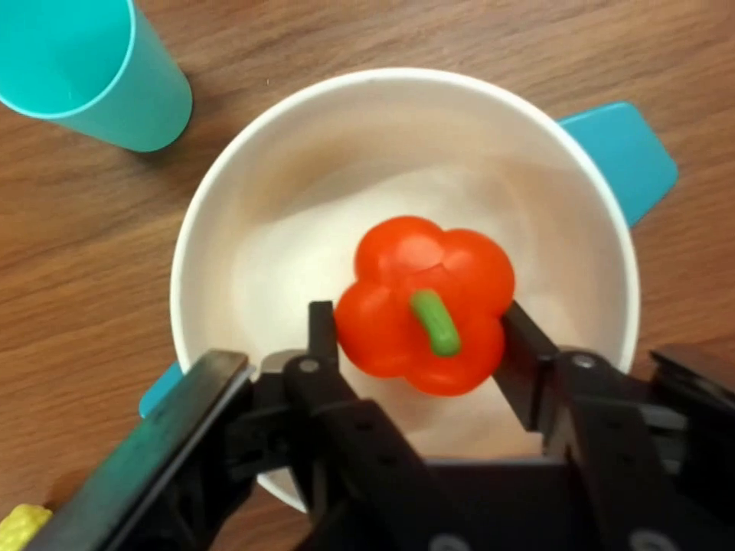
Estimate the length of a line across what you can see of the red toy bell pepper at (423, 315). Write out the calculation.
Physical size ≈ 4.3 cm
Endpoints: (403, 380), (451, 230)
Apparent size = √((451 - 403)² + (380 - 230)²) = 157 px
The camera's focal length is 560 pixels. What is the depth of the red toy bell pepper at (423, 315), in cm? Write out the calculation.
Distance from the camera = focal length · physical size / apparent size = 560 · 4.3 / 157 = 15.3 cm
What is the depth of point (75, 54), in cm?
20.0
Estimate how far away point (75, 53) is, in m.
0.200
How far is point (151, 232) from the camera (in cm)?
22.9
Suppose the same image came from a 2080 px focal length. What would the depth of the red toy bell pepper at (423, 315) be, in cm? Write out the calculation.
Distance from the camera = focal length · physical size / apparent size = 2080 · 4.3 / 157 = 57.0 cm
